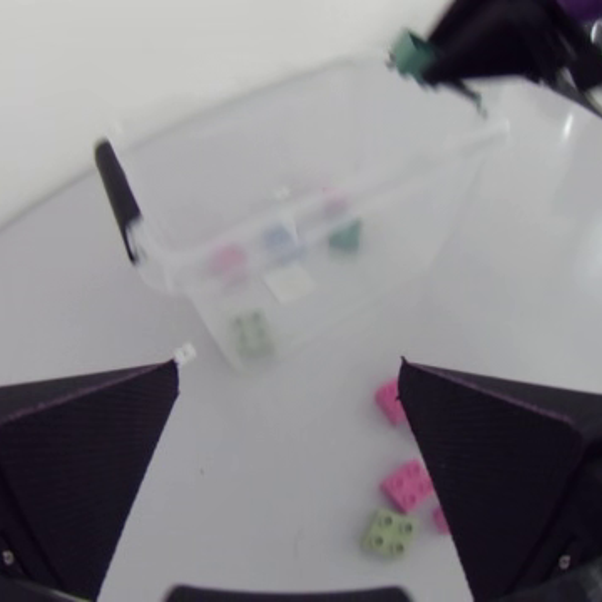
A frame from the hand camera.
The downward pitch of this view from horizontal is 55 degrees.
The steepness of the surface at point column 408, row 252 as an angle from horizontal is 0 degrees.
